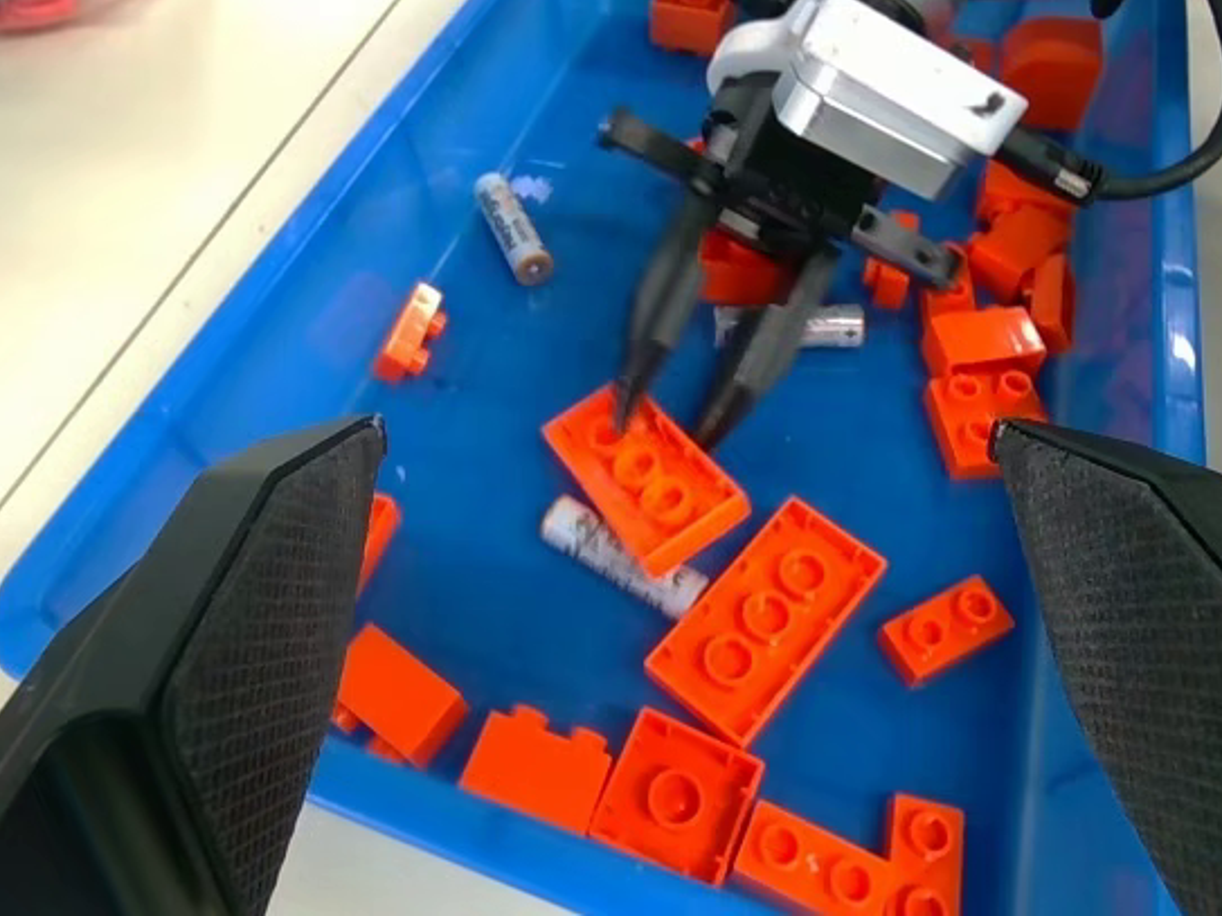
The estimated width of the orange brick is 3.2 centimeters.
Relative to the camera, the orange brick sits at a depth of 24.3 centimeters.
